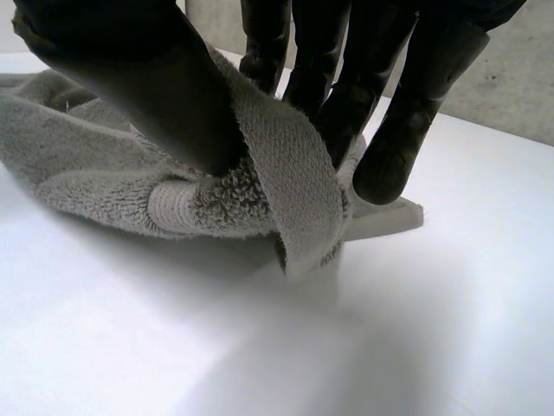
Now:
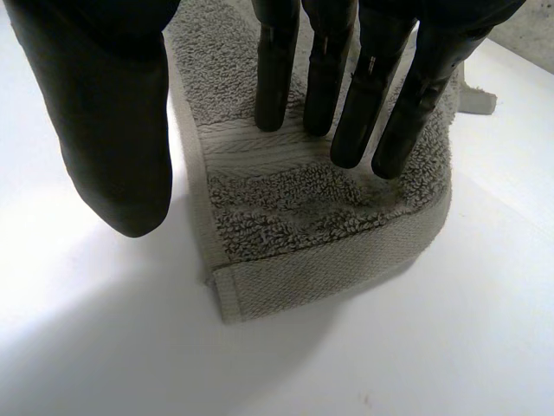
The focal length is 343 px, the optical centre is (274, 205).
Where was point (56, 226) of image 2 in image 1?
out of view
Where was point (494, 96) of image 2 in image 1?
[420, 207]
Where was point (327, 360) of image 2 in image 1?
out of view
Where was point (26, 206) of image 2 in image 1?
out of view
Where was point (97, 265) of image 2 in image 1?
out of view
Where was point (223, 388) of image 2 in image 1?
out of view
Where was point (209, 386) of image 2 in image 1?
out of view
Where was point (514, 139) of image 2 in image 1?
[447, 260]
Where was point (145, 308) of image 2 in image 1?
out of view
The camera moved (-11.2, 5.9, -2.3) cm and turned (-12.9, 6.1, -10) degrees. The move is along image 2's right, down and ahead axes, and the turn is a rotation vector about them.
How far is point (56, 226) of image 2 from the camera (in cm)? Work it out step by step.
Match in image 1: out of view, so can't triangulate
Depth by eye ~ 12.9 cm
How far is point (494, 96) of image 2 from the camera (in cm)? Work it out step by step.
Match in image 1: (420, 207)
Lens distortion: small
Corrected for the turn = (420, 207) rotated by (12.9, -6.1, 10) degrees = (385, 152)
Parallax in x = 385 - 494 = -109 px
Pixels from centre = 385 - 274 = 111 px
Depth = (focal length * move right - pixels from centre * move ahead) / parallax = (343 * (-11.2) - 111 * (-2.3)) / (-109) = (-3841.6 - (-255.3)) / (-109) = -3586.3 / (-109) = 32.9 cm
